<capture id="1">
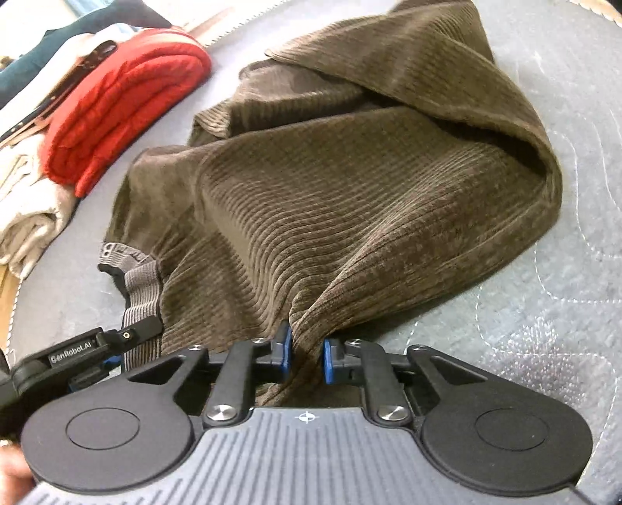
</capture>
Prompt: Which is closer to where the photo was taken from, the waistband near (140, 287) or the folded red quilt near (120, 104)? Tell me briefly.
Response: Closer: the waistband

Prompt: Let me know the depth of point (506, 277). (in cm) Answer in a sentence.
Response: It's roughly 14.5 centimeters from the lens.

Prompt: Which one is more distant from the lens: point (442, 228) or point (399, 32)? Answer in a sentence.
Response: Point (399, 32) is the more distant one.

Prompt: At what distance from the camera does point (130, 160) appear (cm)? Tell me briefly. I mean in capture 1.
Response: Estimated at 58.5 centimeters.

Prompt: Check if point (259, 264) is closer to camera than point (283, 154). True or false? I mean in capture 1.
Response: True.

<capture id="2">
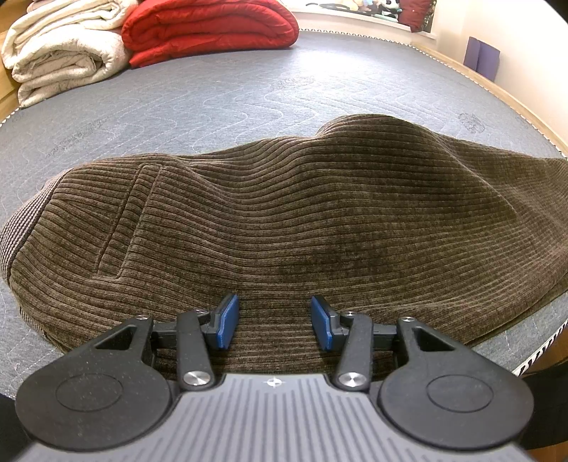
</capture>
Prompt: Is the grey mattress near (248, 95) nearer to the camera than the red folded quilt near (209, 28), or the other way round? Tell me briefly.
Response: Going with the grey mattress.

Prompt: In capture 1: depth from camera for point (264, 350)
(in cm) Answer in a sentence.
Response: The depth is 9.8 centimeters.

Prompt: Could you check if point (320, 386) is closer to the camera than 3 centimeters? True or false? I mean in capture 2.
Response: False.

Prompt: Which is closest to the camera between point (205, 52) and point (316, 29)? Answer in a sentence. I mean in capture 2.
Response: Point (205, 52) is nearer the lens.

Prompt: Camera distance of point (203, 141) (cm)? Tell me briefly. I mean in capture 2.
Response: Approximately 30.0 centimeters.

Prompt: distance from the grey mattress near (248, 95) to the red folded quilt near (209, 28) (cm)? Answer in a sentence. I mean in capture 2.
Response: It's about 47.9 centimeters.

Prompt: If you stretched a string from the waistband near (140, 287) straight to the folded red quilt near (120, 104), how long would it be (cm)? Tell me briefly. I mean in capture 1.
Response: Looks like 60.6 centimeters.

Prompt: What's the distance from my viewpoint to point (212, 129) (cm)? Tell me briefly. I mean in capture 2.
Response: Somewhere near 32.2 centimeters.

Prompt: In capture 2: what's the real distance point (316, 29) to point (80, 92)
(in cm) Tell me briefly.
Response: approx 114.9 centimeters

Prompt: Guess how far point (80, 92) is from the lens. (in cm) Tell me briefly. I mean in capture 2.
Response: Roughly 55.6 centimeters from the viewpoint.

